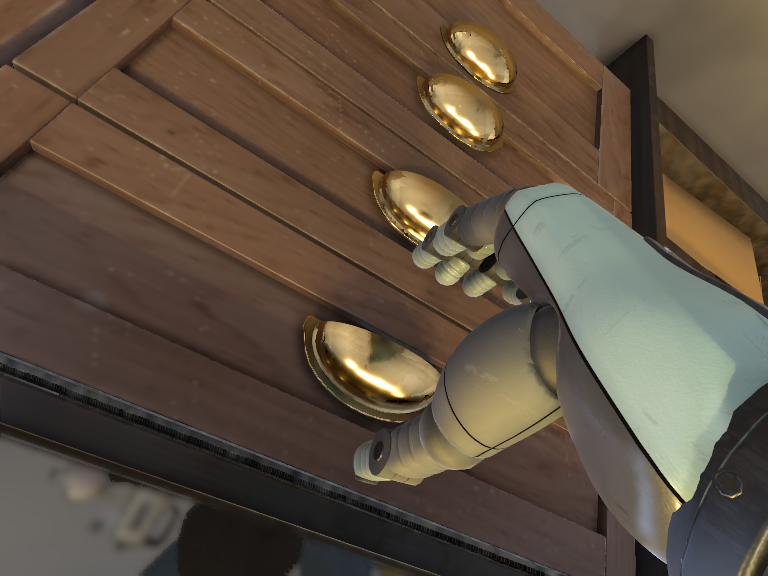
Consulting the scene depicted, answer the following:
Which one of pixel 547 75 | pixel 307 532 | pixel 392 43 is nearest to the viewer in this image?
pixel 307 532

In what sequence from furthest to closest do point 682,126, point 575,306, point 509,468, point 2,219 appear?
point 682,126
point 509,468
point 2,219
point 575,306

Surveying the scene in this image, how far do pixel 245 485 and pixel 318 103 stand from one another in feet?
0.842

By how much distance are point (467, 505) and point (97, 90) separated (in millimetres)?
325

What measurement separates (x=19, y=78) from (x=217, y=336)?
16.7 centimetres

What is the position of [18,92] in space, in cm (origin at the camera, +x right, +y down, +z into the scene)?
(-18.7, -10.0, 20.7)

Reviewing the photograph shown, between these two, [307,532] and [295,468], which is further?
[295,468]

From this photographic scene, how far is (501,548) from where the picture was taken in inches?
9.96

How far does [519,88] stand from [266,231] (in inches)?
14.02

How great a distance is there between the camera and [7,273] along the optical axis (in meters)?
0.181

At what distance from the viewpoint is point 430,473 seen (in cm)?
13.6

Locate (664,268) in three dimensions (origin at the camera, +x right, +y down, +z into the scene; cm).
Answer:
(5.8, -0.4, 8.5)

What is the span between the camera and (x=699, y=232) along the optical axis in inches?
29.69

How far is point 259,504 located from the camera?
185 mm

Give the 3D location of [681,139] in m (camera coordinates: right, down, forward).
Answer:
(0.534, -0.266, 0.728)

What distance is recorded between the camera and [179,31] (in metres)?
0.274

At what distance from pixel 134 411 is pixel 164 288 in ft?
0.208

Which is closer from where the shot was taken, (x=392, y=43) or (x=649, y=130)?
(x=392, y=43)

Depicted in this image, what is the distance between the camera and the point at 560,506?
0.295 m

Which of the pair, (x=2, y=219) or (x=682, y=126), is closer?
(x=2, y=219)

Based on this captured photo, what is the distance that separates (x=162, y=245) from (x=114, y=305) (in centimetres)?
4.0

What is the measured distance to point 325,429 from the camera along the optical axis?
8.86 inches

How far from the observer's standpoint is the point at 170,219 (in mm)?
226
